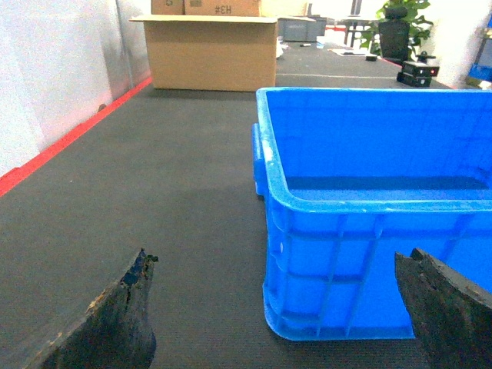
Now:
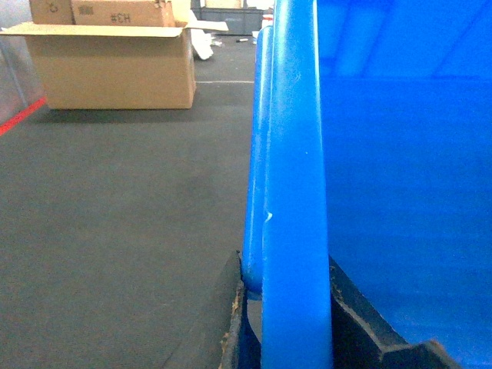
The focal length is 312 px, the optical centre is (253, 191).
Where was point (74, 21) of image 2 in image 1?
[184, 12]
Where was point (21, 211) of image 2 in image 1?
[156, 152]
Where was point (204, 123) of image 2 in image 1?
hidden
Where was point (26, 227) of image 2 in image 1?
[163, 162]
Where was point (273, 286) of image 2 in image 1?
moved
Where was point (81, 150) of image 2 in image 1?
[188, 116]
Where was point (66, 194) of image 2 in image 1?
[187, 143]
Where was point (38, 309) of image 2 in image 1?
[192, 210]
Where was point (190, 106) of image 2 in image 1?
hidden
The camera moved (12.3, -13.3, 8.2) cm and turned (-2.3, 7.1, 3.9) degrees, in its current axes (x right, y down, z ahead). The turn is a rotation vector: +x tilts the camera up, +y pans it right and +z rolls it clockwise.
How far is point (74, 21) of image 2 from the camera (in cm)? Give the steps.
In image 1: (184, 12)
Lens distortion: small
Corrected for the turn = (184, 12) rotated by (2.3, -7.1, -3.9) degrees = (126, -6)
Disparity in x = 126 - 74 = 52 px
Pixels from centre = 126 - 253 = -127 px
Depth = (focal length · move right - pixels from centre · move ahead) / disparity = (312 · 12.3 - (-127) · 8.2) / 52 = (3837.6 - (-1041.4)) / 52 = 4879 / 52 = 93.8 cm
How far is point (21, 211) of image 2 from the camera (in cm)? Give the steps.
In image 1: (156, 152)
Lens distortion: small
Corrected for the turn = (156, 152) rotated by (2.3, -7.1, -3.9) degrees = (108, 145)
Disparity in x = 108 - 21 = 87 px
Pixels from centre = 108 - 253 = -145 px
Depth = (focal length · move right - pixels from centre · move ahead) / disparity = (312 · 12.3 - (-145) · 8.2) / 87 = (3837.6 - (-1189)) / 87 = 5026.6 / 87 = 57.8 cm
